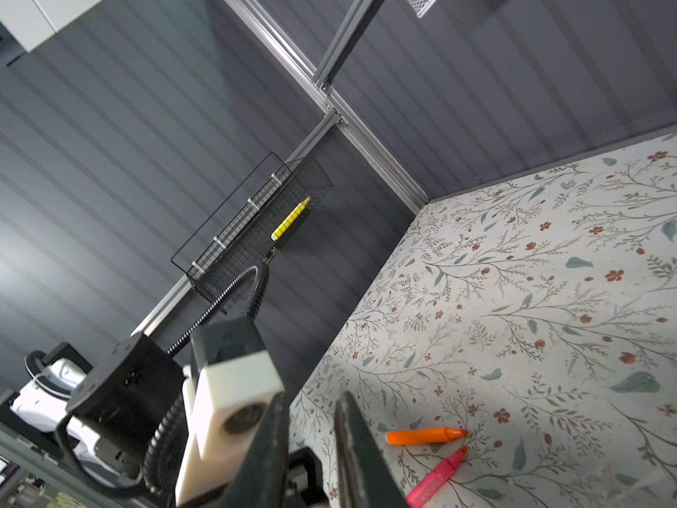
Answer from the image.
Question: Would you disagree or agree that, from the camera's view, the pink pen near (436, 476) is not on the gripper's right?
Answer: disagree

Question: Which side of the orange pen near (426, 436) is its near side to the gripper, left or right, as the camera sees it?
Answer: left

